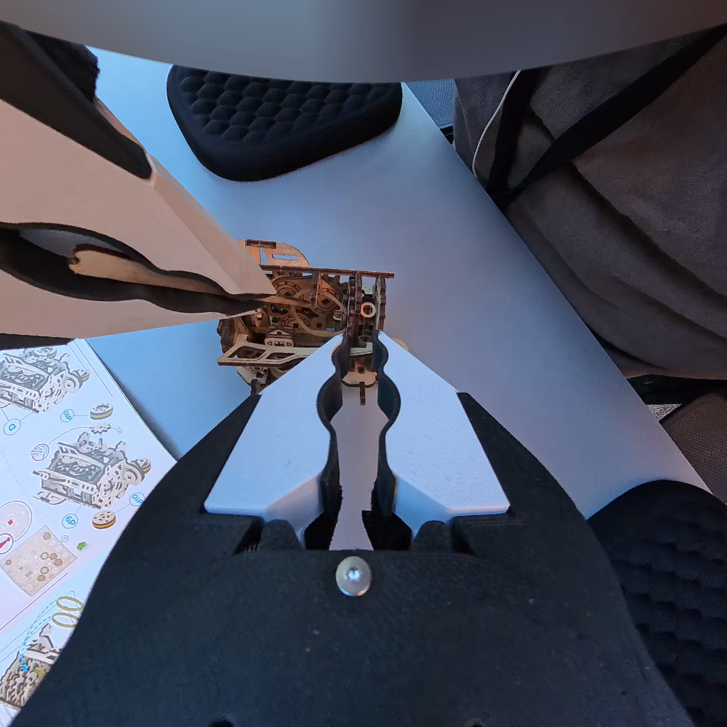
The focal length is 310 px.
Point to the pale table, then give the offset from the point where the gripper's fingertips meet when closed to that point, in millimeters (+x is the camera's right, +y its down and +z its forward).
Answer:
(452,244), offset (72, -82, 93)

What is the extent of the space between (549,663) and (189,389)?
217mm

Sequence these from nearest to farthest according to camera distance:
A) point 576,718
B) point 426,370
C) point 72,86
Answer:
point 576,718
point 72,86
point 426,370

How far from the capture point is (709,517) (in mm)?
193

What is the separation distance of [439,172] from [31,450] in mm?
351

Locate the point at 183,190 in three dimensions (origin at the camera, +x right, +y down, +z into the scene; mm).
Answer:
(-53, -51, 90)

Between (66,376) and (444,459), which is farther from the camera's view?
(66,376)

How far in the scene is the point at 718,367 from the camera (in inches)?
7.68

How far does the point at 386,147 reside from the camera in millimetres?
262

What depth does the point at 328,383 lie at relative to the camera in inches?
3.94

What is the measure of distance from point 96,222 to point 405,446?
0.096 m

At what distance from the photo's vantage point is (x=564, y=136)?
0.573 ft

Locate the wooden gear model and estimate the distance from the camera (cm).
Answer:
(311, 314), 17.1 cm

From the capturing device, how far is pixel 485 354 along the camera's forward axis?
0.227m

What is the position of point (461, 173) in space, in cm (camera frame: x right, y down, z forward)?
(8.4, -16.3, 26.2)

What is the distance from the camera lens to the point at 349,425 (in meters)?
0.207

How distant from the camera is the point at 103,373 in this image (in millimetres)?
200

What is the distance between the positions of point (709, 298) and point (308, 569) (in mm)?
222

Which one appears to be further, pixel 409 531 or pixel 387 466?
pixel 409 531
